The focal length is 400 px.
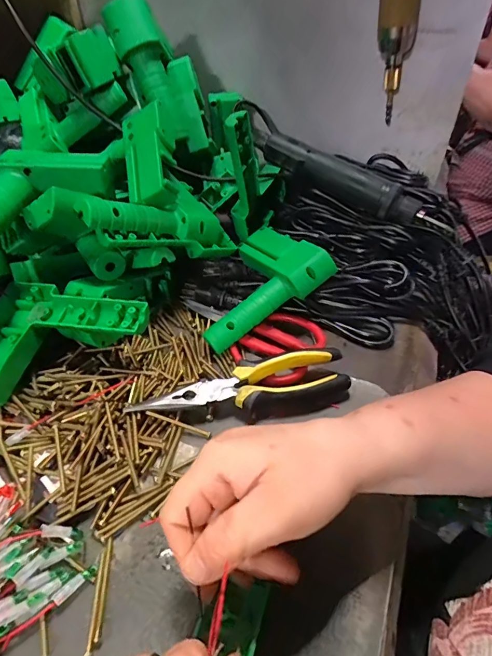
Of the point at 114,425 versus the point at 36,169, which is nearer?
the point at 114,425

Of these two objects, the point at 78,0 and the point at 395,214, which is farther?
the point at 78,0

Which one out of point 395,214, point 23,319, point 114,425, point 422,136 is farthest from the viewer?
point 422,136

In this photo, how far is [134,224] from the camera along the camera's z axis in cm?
38.7

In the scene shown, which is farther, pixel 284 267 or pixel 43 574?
pixel 284 267

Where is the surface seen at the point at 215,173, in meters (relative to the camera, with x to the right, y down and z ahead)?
(-0.041, -0.205, 0.532)

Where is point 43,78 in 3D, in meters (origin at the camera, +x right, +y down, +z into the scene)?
(-0.253, -0.313, 0.504)

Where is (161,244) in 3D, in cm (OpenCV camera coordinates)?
(-8.4, -8.4, 40.2)

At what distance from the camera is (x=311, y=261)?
15.95 inches

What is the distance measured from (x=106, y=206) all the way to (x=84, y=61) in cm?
20.5

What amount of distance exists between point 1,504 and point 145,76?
45.8 centimetres

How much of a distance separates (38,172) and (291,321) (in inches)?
11.64

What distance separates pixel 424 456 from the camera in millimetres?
225

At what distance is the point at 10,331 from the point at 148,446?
180 millimetres

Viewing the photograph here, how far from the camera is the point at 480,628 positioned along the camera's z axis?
19.9cm

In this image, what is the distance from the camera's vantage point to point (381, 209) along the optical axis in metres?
0.490

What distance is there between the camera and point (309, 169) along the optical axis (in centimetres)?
50.9

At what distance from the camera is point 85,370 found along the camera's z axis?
0.378 meters

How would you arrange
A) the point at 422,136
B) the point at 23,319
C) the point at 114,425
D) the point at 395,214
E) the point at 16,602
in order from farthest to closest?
1. the point at 422,136
2. the point at 395,214
3. the point at 23,319
4. the point at 114,425
5. the point at 16,602

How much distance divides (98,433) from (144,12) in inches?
17.68

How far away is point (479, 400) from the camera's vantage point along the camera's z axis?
262mm

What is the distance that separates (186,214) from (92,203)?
0.100 metres

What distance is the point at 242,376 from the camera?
0.351 m
